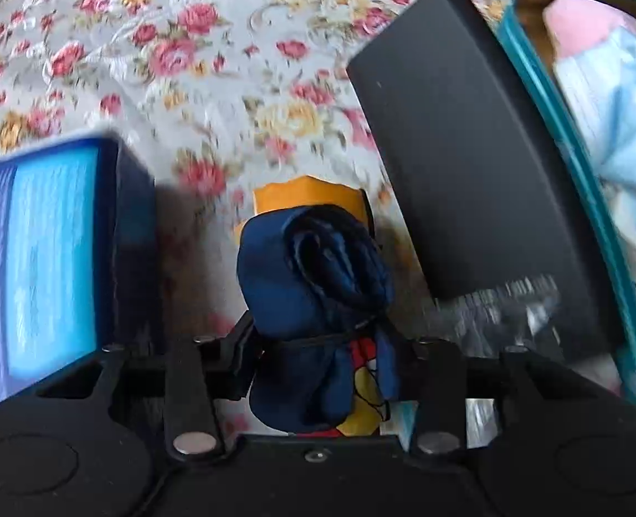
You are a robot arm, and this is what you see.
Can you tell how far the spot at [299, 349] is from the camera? ~120 mm
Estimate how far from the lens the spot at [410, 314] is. ~169 mm
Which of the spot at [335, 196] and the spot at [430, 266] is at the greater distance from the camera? the spot at [430, 266]
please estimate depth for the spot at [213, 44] ~197 mm
